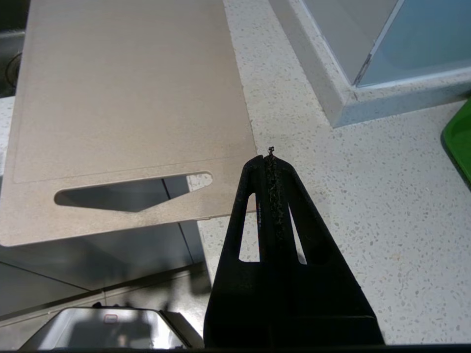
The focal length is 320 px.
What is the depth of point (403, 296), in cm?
27.7
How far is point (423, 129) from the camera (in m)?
0.36
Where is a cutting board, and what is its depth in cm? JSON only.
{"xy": [130, 111], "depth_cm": 33.7}
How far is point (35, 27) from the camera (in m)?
0.38
